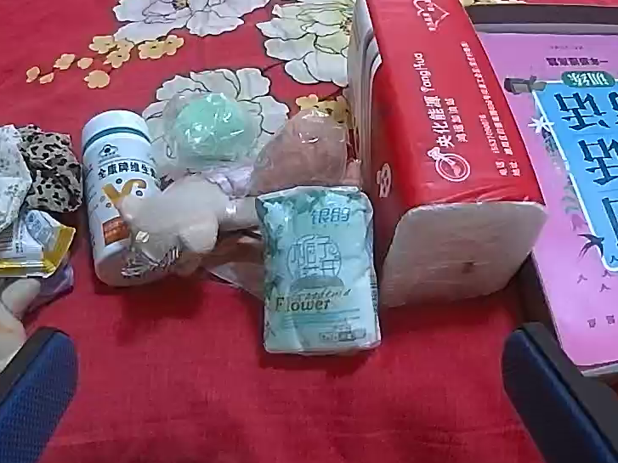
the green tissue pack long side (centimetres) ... 7.8
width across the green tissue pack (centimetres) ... 5.0
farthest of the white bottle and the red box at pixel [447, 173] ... white bottle
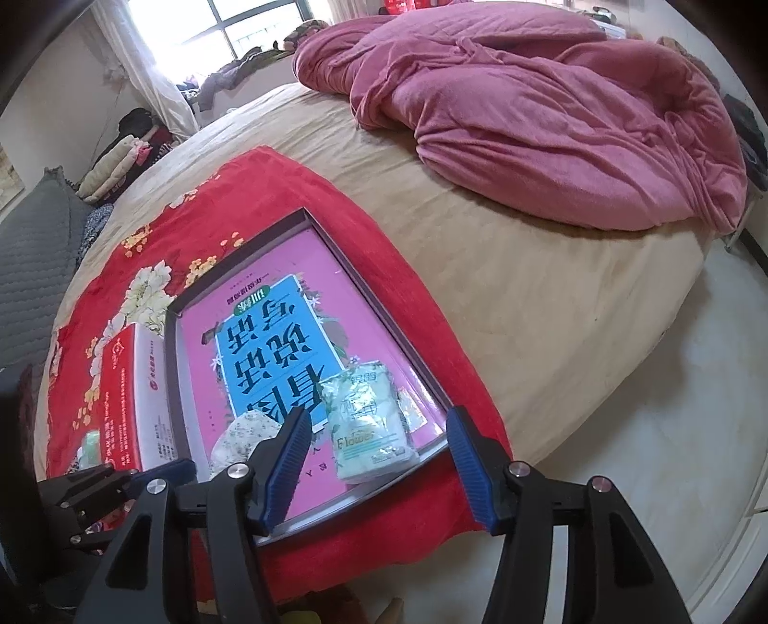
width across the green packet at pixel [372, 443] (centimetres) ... 4.9
